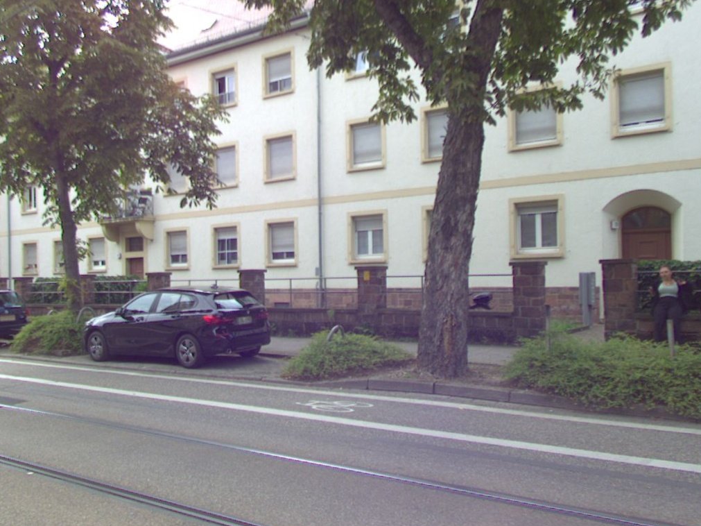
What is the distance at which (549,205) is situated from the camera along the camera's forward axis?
19844 millimetres

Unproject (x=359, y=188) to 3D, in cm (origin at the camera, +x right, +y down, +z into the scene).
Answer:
(26, -238, 2299)

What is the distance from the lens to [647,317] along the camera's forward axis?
1265 centimetres

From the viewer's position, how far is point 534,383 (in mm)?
8952

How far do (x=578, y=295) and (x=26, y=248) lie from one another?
26.7 metres

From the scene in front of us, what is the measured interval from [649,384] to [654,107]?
1230 centimetres

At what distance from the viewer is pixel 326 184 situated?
23.7m

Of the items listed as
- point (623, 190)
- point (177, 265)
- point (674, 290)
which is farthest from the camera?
point (177, 265)

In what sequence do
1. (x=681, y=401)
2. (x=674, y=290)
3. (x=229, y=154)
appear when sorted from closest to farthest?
(x=681, y=401) < (x=674, y=290) < (x=229, y=154)

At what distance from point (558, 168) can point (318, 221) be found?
8042 millimetres

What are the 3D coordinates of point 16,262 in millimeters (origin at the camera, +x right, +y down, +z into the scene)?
(-17216, -29, 34064)

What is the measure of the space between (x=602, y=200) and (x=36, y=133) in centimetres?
1440

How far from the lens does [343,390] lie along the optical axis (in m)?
10.0

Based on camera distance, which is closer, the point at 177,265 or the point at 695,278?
the point at 695,278

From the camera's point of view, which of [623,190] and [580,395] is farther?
[623,190]

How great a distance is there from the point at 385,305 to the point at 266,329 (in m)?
3.74

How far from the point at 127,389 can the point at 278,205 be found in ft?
48.8

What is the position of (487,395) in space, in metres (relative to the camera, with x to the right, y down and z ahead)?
(1.70, 1.63, 8.95)

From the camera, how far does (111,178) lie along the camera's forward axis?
16.0 metres

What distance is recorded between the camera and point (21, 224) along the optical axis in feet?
111

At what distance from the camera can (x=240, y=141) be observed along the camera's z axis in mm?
25704

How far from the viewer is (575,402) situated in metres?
8.43

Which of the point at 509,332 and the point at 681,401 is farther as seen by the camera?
the point at 509,332
